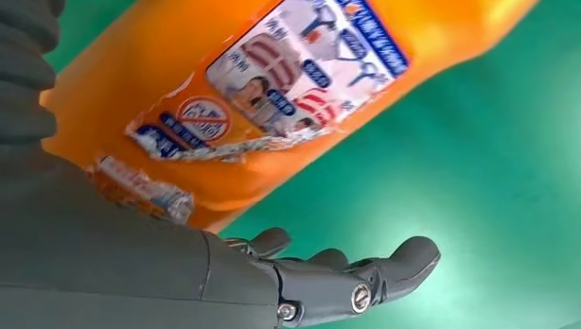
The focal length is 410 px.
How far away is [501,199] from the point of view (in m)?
0.28

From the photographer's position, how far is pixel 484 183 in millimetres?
265

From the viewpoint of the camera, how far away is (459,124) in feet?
0.74

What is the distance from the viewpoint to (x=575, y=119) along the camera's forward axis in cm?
23.3
